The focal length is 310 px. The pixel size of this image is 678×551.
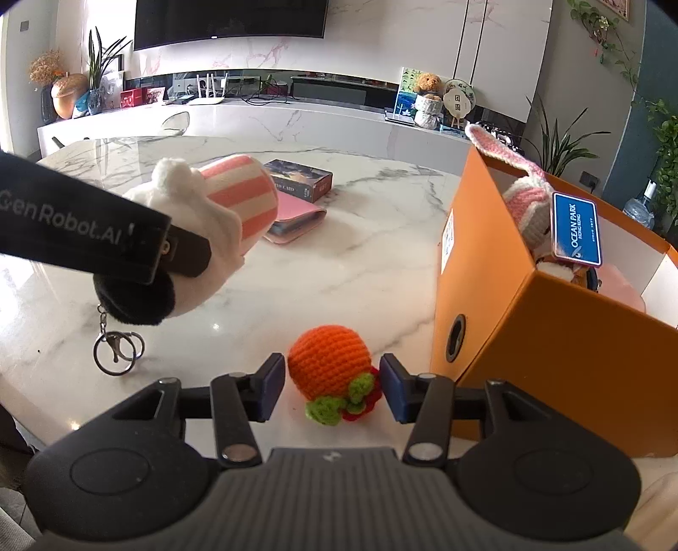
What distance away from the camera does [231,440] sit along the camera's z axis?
60 millimetres

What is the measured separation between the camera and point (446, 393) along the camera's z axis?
85mm

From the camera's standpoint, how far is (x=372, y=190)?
1.372ft

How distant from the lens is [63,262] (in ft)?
0.228

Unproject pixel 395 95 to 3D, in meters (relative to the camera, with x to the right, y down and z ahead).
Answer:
(0.344, -1.051, 1.506)

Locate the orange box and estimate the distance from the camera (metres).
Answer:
(551, 331), 0.102 metres

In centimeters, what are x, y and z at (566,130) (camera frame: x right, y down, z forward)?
(141.2, -94.1, 136.1)

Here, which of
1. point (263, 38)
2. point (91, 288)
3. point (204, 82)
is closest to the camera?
point (91, 288)

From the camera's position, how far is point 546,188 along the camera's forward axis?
0.199 metres

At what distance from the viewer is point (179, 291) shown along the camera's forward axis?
0.443 feet

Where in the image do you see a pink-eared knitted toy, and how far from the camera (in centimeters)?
(526, 199), 19.1 centimeters

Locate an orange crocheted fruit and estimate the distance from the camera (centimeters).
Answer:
(329,365), 13.0 centimeters

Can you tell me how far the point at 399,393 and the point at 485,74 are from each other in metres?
1.856

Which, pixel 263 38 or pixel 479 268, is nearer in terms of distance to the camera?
pixel 479 268

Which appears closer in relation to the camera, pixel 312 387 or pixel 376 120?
pixel 312 387

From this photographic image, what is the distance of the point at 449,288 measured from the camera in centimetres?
21.8

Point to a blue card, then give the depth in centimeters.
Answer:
(576, 229), 17.0 centimeters

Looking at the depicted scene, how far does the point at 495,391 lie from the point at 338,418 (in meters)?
0.075

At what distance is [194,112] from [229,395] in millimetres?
1784

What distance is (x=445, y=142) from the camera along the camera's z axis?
4.478 ft

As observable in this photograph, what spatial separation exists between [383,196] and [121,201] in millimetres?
362
